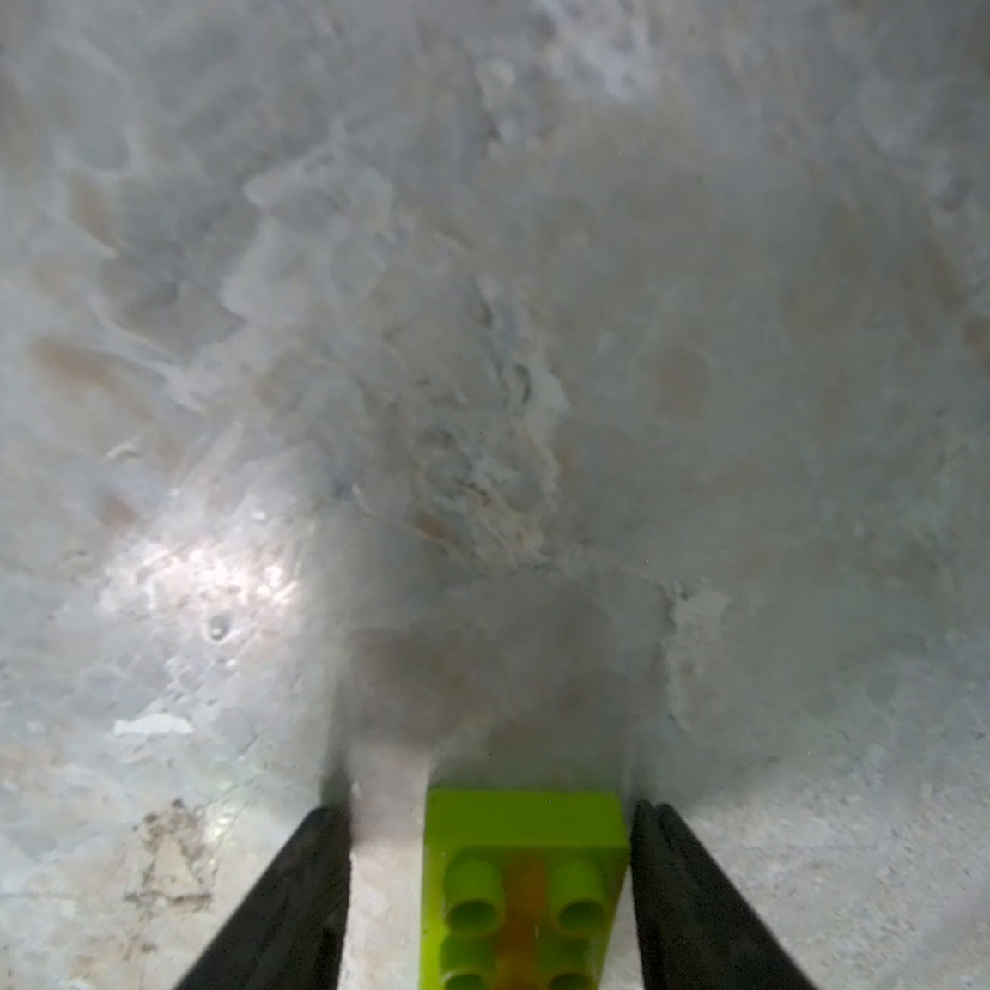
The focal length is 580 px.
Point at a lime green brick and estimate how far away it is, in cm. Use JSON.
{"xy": [524, 853], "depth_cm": 8.7}
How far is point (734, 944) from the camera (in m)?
0.07
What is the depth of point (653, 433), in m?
0.07
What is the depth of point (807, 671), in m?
0.09
